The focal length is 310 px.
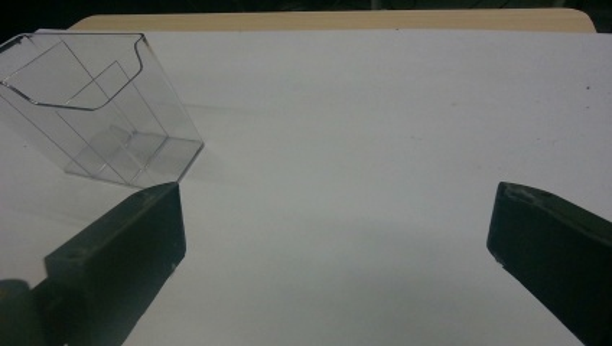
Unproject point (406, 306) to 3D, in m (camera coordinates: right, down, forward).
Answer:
(0.054, 0.071, 0.167)

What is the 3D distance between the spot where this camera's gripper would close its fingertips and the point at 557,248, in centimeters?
6.5

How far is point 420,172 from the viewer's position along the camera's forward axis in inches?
8.64

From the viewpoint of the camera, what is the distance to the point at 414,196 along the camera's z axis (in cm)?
20.8

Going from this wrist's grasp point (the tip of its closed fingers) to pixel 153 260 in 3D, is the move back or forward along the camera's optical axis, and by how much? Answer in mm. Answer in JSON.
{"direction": "back", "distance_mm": 39}

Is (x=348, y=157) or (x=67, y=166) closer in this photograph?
(x=348, y=157)

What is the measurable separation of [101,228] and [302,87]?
0.262m

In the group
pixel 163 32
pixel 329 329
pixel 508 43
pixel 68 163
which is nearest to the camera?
pixel 329 329

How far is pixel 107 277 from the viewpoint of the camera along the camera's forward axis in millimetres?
60

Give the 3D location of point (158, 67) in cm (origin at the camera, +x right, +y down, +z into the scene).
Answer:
(-10.1, -7.3, 21.4)

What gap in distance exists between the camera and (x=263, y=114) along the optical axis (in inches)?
11.37

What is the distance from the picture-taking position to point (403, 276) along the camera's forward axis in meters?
0.177

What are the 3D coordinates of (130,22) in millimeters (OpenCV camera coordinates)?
(-303, -261, 539)

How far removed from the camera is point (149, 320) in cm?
18.4

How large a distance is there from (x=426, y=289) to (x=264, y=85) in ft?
0.779

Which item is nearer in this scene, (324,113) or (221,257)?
(221,257)

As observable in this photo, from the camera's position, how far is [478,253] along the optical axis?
0.583ft

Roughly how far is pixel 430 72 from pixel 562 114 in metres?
0.106

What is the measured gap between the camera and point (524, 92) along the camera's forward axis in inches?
9.86

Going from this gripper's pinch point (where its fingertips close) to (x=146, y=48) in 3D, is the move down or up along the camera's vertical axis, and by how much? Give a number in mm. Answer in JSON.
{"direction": "up", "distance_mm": 88}

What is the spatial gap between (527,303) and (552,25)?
1.052ft

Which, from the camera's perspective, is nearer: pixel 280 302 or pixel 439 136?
pixel 280 302

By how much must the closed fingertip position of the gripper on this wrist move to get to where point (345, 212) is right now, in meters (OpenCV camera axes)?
(0.018, 0.020, 0.097)

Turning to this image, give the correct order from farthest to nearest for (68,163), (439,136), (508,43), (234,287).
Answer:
(508,43) → (68,163) → (439,136) → (234,287)

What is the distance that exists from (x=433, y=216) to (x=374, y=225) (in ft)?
0.122

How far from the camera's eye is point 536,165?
207mm

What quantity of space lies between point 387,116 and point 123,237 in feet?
0.759
